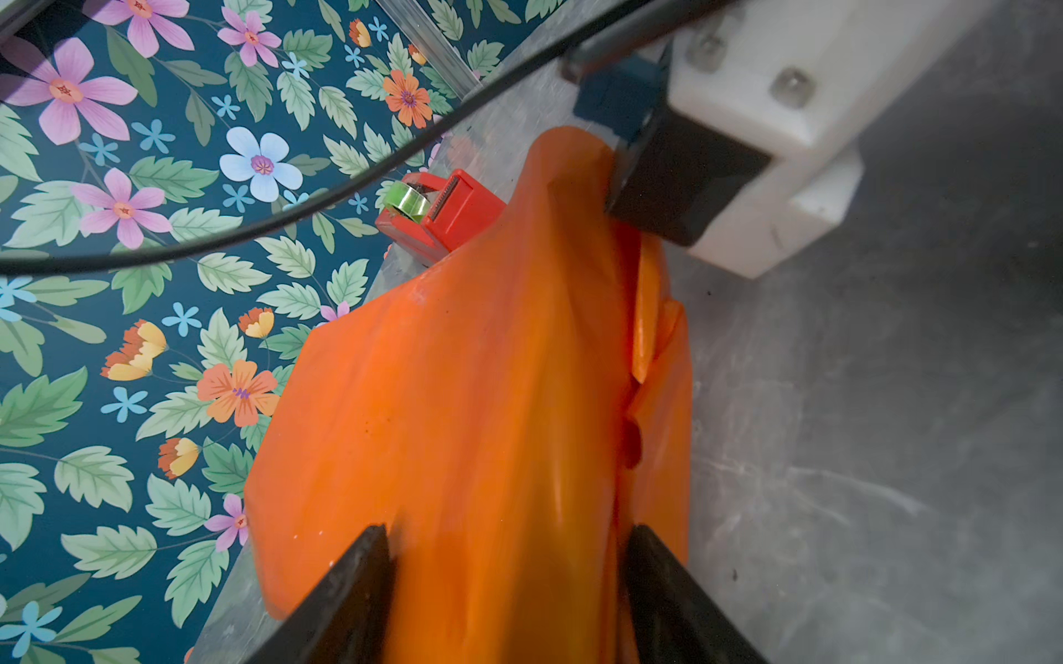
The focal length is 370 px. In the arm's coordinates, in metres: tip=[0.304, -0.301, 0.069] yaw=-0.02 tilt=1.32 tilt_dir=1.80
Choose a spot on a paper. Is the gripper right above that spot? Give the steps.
Paper: at (489, 403)
Where the gripper would land: (507, 552)
Error right in the image ~ 0.016 m, ignoring height (the point only appears left of the landing spot because of the viewpoint)
Error up in the image ~ 0.024 m
Image right, in the arm's axes = (cos(yaw), sin(yaw)) = (cos(-0.02), sin(-0.02)) = (1.000, -0.020)
Image up, in the arm's axes = (-sin(yaw), cos(yaw)) = (0.020, 1.000)
Move = error right * image right + error up * image up = 0.016 * (1.000, -0.020) + 0.024 * (0.020, 1.000) = (0.016, 0.024) m
Goal = tip + move = (0.304, -0.301) + (0.016, 0.024) = (0.320, -0.277) m
Distance to move = sqrt(0.016**2 + 0.024**2) = 0.029 m
Lined up (within 0.02 m)? 0.029 >= 0.02, so no
